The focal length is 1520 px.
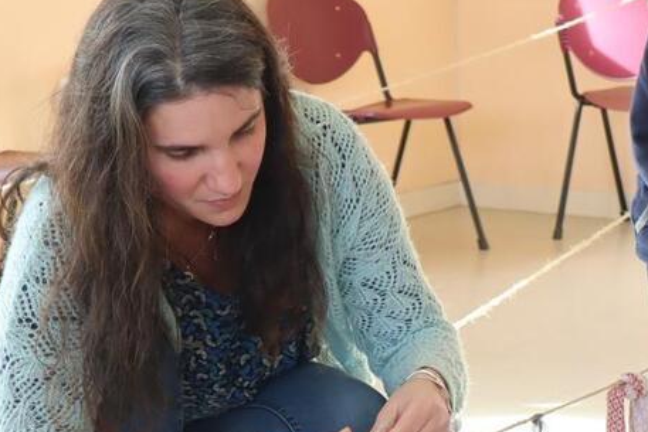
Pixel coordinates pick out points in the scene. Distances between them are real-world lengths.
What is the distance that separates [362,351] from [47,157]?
1.82 ft

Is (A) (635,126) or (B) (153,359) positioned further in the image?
(A) (635,126)

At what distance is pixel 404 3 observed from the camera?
5608 millimetres

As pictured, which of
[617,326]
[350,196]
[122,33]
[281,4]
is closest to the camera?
[122,33]

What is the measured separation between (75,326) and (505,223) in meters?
3.97

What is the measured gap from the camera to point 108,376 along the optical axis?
5.35 ft

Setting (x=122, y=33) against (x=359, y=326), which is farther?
(x=359, y=326)

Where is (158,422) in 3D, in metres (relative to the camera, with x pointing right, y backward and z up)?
(-0.19, -1.79, -0.24)

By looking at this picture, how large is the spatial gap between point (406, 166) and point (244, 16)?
13.2ft

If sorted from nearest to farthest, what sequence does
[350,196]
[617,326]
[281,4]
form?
[350,196] < [617,326] < [281,4]

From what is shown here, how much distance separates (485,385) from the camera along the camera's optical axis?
11.3 ft

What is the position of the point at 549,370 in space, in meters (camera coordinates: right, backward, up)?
(0.53, -3.53, -0.36)

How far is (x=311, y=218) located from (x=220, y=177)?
0.29 meters

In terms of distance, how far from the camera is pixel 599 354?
3640 mm

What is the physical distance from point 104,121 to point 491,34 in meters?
4.30

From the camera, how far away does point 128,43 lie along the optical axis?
156 centimetres

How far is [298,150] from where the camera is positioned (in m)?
1.82

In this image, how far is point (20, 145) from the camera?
4373 mm

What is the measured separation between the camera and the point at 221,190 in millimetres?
1574

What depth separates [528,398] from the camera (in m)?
3.32

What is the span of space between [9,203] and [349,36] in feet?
11.1

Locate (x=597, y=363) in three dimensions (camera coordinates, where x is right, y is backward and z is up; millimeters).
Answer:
(648, -3566, -349)

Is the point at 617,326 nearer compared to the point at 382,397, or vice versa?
the point at 382,397
